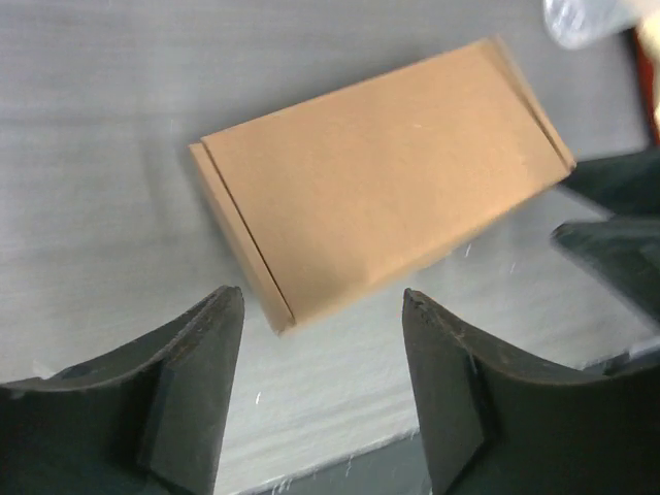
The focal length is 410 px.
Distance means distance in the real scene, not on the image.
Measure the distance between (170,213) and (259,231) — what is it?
0.255ft

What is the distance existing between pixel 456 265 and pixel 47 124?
0.264 meters

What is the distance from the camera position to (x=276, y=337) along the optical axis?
250mm

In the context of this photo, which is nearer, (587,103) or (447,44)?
(447,44)

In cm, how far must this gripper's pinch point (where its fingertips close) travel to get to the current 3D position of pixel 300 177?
5.7

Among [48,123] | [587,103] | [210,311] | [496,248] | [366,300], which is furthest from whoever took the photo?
[587,103]

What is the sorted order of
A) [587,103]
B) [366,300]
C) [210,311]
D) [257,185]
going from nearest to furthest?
[210,311] → [257,185] → [366,300] → [587,103]

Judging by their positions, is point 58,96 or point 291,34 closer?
point 58,96

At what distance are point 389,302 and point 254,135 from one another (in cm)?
15.3

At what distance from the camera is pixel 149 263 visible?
218 mm

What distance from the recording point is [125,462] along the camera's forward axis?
65 millimetres

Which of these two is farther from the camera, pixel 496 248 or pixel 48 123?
pixel 496 248

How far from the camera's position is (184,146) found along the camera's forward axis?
0.220 meters

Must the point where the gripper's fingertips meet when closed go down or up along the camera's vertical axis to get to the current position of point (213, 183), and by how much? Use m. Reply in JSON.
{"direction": "up", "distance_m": 0.047}

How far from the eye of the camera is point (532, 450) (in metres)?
0.060

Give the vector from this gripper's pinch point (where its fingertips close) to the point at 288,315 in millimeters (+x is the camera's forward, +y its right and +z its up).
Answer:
(14, -14, -8)

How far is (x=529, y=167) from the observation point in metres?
0.211

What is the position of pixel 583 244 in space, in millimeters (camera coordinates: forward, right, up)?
(193, 121, 2)

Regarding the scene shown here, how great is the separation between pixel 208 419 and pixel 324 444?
0.608ft

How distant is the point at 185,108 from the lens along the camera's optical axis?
21.8cm

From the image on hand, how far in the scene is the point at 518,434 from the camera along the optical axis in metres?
0.062

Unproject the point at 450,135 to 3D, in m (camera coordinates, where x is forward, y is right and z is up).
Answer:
(0.200, 0.059, 0.057)

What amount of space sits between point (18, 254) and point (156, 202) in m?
0.068

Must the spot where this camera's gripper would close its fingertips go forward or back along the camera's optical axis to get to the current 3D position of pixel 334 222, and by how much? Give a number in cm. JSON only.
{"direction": "forward", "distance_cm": 2.5}

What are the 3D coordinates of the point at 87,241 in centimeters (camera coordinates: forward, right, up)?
(20.5, -12.5, 0.4)

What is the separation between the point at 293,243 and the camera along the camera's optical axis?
0.169 meters

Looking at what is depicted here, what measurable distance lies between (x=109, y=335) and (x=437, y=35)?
0.917 ft
